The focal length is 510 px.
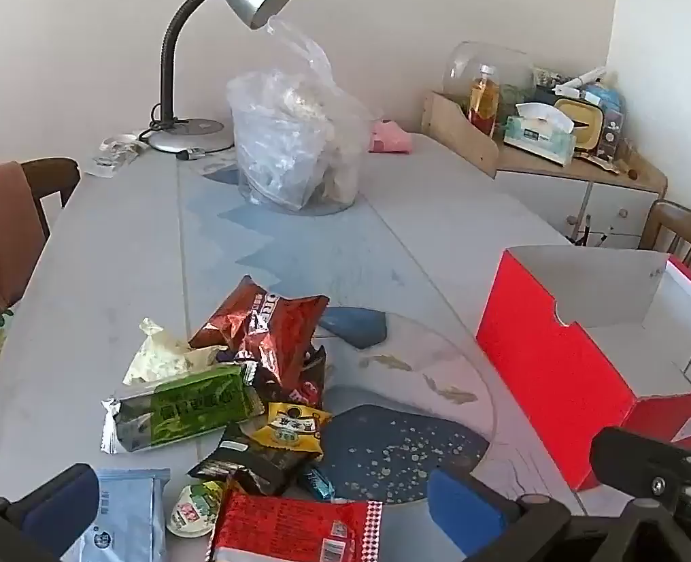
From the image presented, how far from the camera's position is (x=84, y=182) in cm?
77.5

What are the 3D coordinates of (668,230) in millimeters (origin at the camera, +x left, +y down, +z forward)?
(-847, -156, 1131)

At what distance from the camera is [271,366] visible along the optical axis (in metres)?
0.379

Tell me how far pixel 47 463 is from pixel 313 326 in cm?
23.8

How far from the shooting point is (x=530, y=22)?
1.203 m

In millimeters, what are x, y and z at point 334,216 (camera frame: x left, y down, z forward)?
(15, -94, 736)

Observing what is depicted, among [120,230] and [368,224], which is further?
[368,224]

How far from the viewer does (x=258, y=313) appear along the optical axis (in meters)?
0.388

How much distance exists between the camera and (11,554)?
59 millimetres

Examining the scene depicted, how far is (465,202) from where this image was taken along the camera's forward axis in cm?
86.0

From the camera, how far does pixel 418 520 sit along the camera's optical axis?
332 millimetres

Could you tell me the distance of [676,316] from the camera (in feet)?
1.771

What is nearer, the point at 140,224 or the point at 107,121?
the point at 140,224

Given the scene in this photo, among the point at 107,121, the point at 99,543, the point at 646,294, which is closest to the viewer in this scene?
the point at 99,543

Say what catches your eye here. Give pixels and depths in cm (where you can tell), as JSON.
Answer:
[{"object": "green packet", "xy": [179, 411], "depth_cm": 35.1}, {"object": "pale blue sachet", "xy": [124, 528], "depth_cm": 27.3}, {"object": "yellow packet", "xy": [296, 429], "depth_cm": 36.0}, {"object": "red noodle packet", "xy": [296, 550], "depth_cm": 27.1}, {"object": "clear plastic bag", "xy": [299, 145]}, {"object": "dark red foil bag", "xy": [263, 324], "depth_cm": 38.5}]

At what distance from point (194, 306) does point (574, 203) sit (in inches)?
37.05

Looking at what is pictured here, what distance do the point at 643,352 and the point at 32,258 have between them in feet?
3.180

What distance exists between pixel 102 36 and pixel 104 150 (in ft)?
0.974
